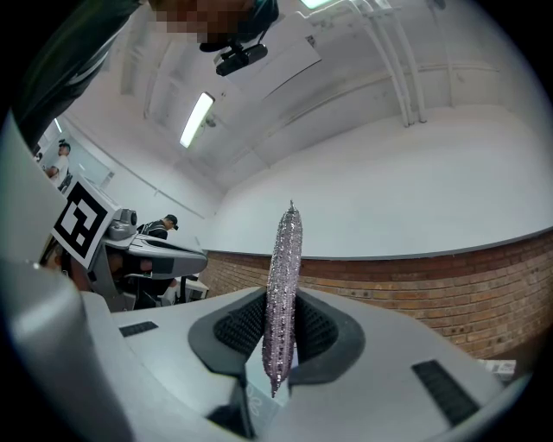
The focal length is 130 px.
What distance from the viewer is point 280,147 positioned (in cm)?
194.3

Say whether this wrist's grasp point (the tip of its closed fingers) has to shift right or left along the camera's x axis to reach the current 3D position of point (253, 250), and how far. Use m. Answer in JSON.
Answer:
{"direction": "left", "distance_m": 0.297}

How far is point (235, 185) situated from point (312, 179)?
222.1 cm

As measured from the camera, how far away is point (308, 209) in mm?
1224

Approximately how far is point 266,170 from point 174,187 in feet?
6.98

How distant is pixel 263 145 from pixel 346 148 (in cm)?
130.7

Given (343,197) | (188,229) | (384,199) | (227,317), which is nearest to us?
(227,317)

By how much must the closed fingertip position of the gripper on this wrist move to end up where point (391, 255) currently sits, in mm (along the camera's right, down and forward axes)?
(671, 144, 524)

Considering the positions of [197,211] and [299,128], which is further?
[197,211]

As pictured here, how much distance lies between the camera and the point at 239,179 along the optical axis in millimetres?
2835

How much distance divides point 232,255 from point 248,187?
1.32 meters

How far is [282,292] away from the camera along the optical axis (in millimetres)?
85

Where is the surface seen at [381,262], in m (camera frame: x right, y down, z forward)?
(0.703, 0.272, 0.760)

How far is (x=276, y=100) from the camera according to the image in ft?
4.34

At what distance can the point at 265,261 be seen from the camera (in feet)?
4.80

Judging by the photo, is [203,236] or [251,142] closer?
[251,142]

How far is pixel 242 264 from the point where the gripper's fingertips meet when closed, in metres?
1.76

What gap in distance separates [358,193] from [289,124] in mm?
1405

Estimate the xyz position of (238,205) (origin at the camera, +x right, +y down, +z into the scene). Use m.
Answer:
(-0.773, -0.335, 2.377)

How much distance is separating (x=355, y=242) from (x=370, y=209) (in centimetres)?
26.7

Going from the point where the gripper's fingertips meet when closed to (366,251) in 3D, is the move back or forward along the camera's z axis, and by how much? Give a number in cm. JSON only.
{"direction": "forward", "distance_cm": 62.8}

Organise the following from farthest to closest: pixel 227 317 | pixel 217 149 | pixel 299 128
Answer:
pixel 217 149, pixel 299 128, pixel 227 317

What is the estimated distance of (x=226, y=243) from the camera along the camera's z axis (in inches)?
77.84

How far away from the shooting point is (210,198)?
3.08 meters

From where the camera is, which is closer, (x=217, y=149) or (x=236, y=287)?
(x=236, y=287)

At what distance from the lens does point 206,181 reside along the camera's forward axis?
3013 millimetres

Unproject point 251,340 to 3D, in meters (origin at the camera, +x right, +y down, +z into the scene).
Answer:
(-0.021, 0.086, 0.075)
